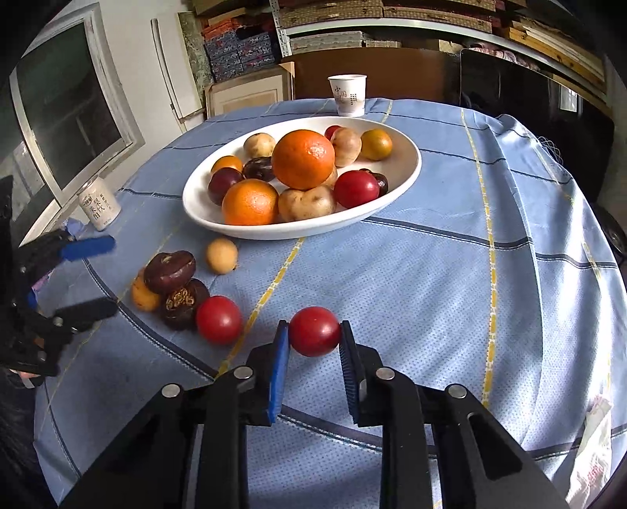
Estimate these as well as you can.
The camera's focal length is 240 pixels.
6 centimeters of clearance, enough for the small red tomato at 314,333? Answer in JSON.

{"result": true}

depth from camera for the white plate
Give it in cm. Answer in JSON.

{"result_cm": 22.1}

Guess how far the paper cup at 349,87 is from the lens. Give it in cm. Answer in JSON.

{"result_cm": 34.9}

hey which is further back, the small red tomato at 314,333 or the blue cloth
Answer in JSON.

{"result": "blue cloth"}

